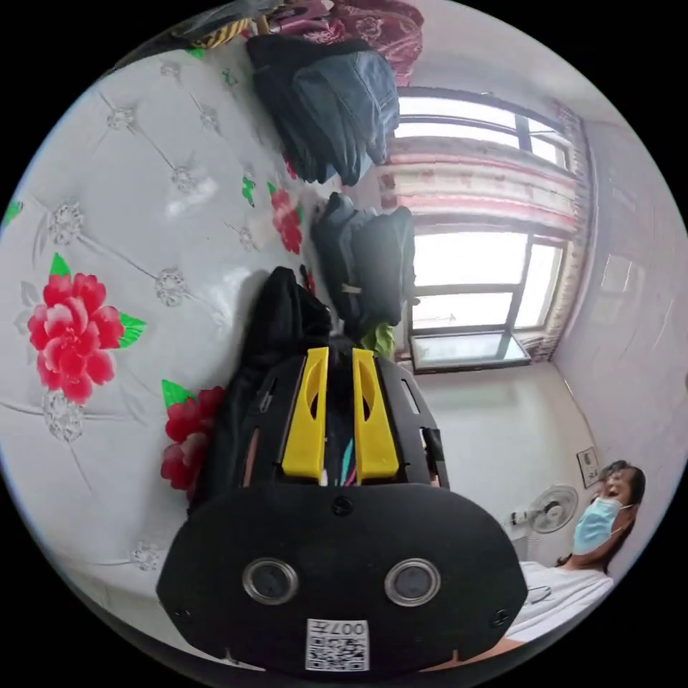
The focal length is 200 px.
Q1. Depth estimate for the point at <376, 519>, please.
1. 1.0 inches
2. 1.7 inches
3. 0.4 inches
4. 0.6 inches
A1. 2.

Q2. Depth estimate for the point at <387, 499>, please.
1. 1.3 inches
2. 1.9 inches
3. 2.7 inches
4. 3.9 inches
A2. 2.

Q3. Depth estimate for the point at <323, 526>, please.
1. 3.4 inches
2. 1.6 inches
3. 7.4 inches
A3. 2.

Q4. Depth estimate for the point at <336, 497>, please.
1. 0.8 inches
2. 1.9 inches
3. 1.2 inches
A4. 2.

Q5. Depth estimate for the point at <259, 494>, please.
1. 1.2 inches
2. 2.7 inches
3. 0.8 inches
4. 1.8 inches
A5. 4.

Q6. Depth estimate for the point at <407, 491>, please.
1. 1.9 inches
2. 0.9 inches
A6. 1.

